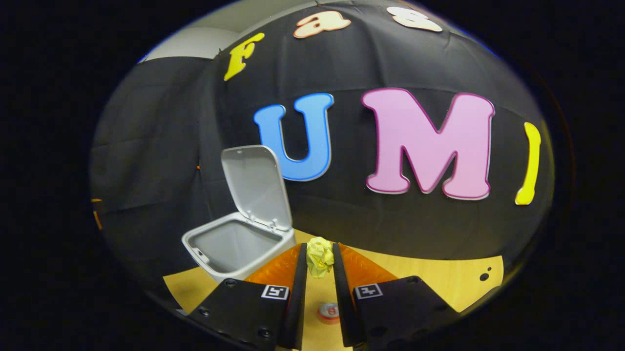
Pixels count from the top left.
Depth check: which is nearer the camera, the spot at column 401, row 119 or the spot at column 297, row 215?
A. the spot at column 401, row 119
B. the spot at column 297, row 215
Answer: A
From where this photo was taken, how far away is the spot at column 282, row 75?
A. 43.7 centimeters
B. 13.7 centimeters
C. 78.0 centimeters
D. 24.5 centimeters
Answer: A
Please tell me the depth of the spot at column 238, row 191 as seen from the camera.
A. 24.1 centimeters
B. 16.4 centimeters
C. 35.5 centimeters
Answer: C
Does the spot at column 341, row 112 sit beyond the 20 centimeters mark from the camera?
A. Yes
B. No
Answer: A
